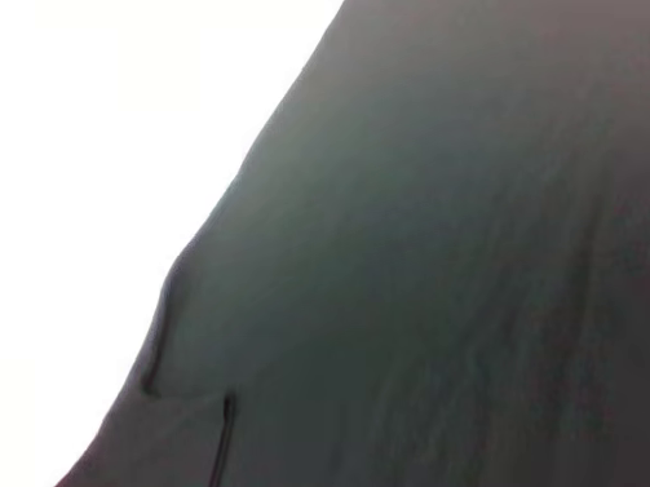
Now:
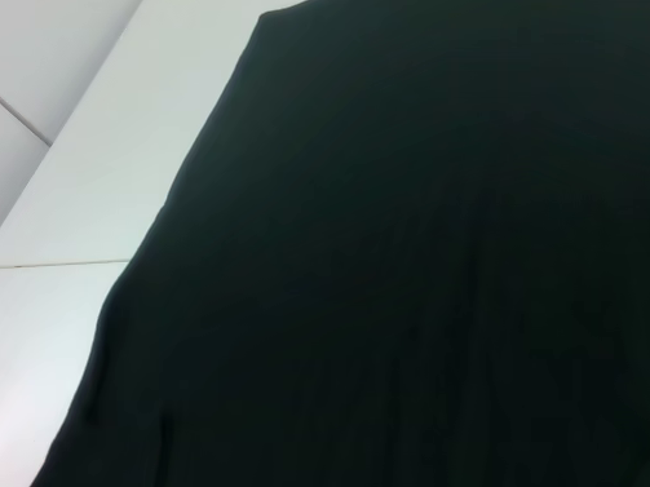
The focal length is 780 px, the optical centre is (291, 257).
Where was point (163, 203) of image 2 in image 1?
[235, 176]
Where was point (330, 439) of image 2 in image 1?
[408, 446]
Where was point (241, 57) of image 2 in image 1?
[327, 31]
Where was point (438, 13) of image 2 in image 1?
[551, 3]
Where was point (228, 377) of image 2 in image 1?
[297, 366]
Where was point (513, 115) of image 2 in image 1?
[634, 120]
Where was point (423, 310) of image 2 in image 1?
[520, 320]
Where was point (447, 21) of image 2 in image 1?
[561, 12]
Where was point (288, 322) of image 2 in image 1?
[367, 315]
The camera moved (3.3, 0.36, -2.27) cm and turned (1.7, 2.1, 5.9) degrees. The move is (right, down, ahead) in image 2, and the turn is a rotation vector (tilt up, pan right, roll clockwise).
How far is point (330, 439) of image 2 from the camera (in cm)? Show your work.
Match in image 1: (408, 446)
Lens distortion: small
Corrected for the turn = (408, 446) rotated by (-1.7, -2.1, -5.9) degrees = (400, 458)
Shift in x = 400 − 330 = 70 px
Pixels from centre = 400 − 291 = 109 px
Depth = (focal length × move right − pixels from centre × move ahead) / shift = (780 × 3.3 − 109 × (-2.27)) / 70 = (2574 − (-247.43)) / 70 = 2821.43 / 70 = 40.3 cm
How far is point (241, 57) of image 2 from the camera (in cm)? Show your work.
Match in image 1: (327, 31)
Lens distortion: small
Corrected for the turn = (327, 31) rotated by (-1.7, -2.1, -5.9) degrees = (276, 55)
Shift in x = 276 − 241 = 35 px
Pixels from centre = 276 − 291 = -15 px
Depth = (focal length × move right − pixels from centre × move ahead) / shift = (780 × 3.3 − (-15) × (-2.27)) / 35 = (2574 − 34.05) / 35 = 2539.95 / 35 = 72.6 cm
